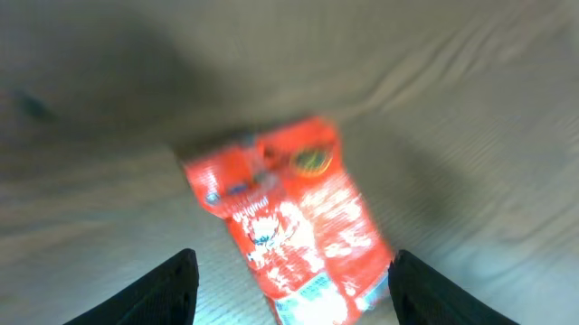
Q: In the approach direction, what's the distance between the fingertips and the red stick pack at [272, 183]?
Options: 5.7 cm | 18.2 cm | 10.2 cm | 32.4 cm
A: 10.2 cm
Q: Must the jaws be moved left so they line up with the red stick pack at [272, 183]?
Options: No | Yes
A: Yes
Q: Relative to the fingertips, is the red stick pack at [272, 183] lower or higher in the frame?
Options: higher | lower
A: higher
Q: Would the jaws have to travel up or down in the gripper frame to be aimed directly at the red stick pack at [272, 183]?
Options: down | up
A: down
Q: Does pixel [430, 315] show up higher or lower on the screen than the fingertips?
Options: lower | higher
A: lower
